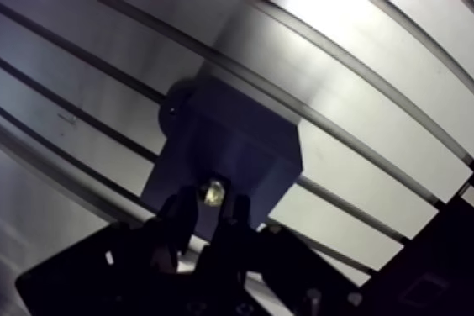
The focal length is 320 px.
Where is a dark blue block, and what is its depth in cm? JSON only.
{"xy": [233, 140], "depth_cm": 17.1}
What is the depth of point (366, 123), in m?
0.238
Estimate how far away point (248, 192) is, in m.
0.184
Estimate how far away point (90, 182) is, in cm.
27.7
